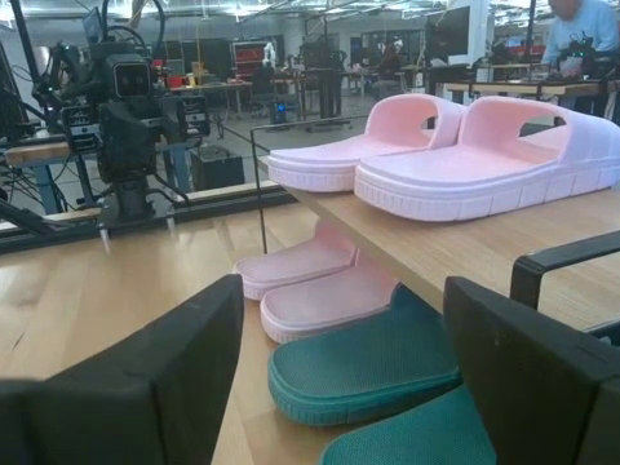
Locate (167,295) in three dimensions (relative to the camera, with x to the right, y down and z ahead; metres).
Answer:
(-0.173, 0.076, 0.504)

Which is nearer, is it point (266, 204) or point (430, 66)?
point (266, 204)

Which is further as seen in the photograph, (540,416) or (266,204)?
(266,204)

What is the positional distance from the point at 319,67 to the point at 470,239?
4.358 metres

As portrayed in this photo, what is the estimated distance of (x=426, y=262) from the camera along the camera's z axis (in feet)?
0.709

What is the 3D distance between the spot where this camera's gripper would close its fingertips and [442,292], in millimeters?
95

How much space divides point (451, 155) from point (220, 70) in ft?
13.888

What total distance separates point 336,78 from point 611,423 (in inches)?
178.93

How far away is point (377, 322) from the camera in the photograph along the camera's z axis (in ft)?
1.213

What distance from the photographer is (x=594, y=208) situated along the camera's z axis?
0.892ft

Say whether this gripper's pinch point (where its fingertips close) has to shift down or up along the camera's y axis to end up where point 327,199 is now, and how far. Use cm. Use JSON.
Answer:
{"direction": "up", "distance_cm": 4.3}

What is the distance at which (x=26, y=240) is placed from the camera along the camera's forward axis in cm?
67.7

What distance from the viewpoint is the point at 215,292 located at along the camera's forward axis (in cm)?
9.3

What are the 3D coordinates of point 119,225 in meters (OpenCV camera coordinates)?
(-0.319, -0.012, 0.697)

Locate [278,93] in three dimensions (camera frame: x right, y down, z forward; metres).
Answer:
(-0.325, -1.427, 4.284)

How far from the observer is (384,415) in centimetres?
29.1

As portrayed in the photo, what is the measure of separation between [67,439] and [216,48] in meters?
4.519

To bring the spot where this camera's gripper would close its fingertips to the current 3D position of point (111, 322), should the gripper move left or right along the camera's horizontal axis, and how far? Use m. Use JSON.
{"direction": "left", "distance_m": 0.228}

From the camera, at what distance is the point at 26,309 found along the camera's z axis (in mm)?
492

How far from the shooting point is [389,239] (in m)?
0.247

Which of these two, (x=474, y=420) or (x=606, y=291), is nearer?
(x=606, y=291)

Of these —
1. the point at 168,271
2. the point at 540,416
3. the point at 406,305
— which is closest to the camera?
the point at 540,416

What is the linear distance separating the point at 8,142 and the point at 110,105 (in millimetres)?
1690

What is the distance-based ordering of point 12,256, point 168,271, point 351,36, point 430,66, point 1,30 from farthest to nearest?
point 351,36 > point 430,66 > point 1,30 > point 12,256 > point 168,271

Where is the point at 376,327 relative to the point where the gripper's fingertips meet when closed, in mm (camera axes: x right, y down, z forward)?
(47, 64, 254)

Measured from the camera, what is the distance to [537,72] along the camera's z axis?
282.0 centimetres
